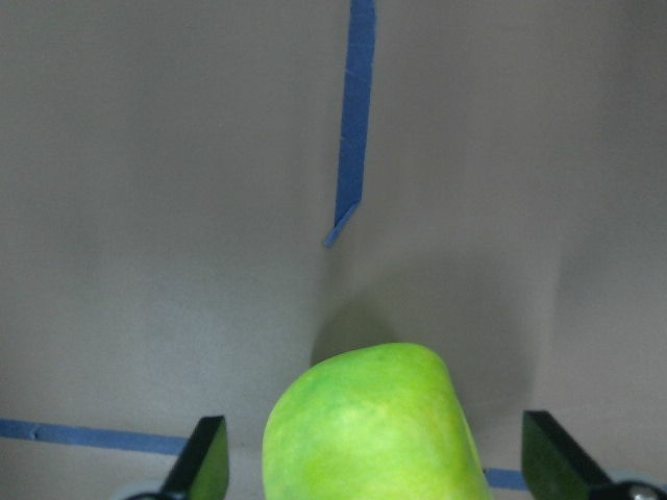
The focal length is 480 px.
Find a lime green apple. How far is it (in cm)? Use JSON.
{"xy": [369, 426], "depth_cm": 14.0}
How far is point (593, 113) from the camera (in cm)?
17.3
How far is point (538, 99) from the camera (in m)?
0.174
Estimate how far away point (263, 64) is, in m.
0.178
